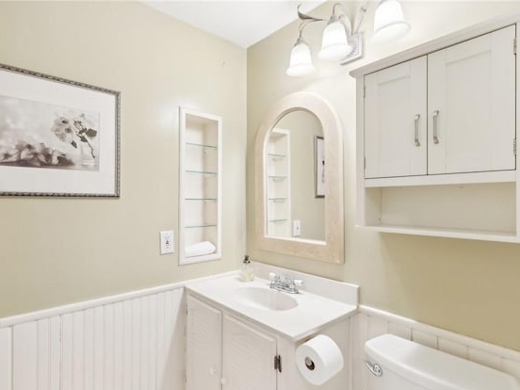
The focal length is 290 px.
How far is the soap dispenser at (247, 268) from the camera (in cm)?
200.5
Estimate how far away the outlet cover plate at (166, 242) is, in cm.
177.8
